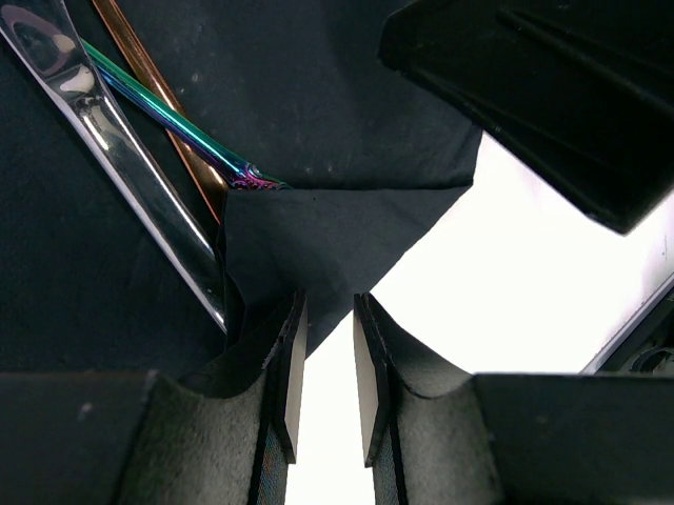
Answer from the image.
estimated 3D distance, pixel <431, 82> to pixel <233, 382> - 87 mm
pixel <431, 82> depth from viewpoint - 108 mm
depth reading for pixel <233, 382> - 74 mm
